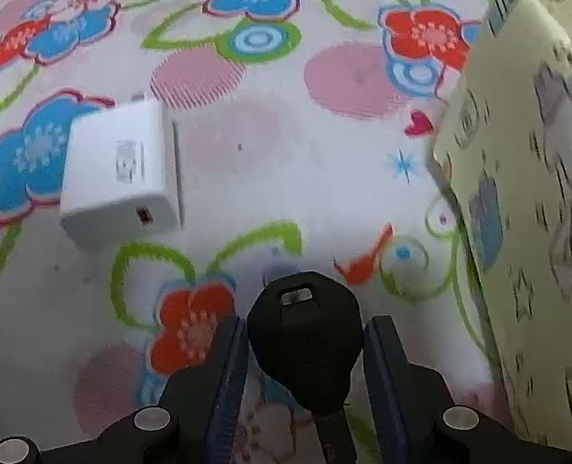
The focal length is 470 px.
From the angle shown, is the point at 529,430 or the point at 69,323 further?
the point at 69,323

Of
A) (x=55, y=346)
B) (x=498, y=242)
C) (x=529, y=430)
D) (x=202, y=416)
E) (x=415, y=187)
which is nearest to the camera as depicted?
(x=202, y=416)

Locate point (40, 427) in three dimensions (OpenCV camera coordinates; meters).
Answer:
(-0.090, 0.072, 0.143)

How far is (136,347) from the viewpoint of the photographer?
0.521ft

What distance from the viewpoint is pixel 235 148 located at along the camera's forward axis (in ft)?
0.683

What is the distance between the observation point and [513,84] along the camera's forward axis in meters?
0.108

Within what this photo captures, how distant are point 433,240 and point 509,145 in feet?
0.207

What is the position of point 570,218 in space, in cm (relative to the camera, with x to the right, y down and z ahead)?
(6.2, -0.2, 8.8)

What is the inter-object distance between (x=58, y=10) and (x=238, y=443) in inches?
13.56

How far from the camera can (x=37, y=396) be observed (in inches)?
5.88

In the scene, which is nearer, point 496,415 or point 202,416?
point 202,416

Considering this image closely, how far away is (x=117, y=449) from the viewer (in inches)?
2.78

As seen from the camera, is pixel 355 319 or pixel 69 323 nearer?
pixel 355 319

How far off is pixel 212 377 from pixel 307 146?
0.133 metres

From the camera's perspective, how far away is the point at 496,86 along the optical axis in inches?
4.70

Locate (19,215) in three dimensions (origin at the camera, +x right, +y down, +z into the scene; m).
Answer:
(-0.127, -0.007, 0.197)

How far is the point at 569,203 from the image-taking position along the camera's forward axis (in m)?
0.088

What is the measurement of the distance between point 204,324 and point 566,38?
142 mm

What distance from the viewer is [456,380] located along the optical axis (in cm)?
14.3

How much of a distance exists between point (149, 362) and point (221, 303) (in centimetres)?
3.4

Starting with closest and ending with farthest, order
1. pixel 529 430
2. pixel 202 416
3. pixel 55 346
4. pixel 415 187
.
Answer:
1. pixel 202 416
2. pixel 529 430
3. pixel 55 346
4. pixel 415 187

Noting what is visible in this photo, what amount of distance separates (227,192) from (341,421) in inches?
4.23

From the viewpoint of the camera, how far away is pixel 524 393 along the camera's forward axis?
4.51 inches
